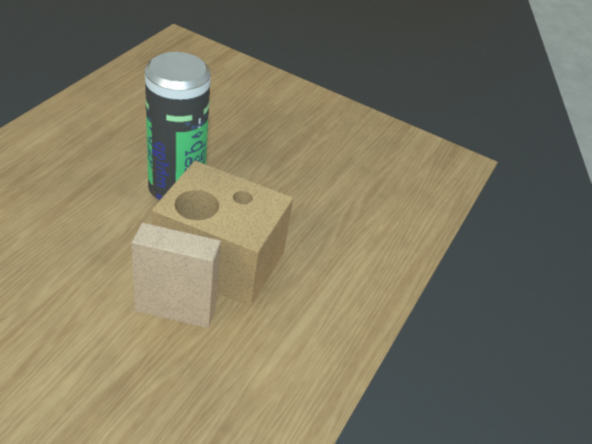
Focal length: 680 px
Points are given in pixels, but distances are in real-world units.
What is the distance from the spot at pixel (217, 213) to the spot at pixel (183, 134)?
3 inches
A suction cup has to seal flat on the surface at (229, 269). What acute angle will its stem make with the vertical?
90°
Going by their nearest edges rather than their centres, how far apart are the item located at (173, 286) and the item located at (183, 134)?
4 inches
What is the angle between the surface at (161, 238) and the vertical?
90°
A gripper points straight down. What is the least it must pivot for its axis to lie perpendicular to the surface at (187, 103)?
90°
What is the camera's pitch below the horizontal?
44°
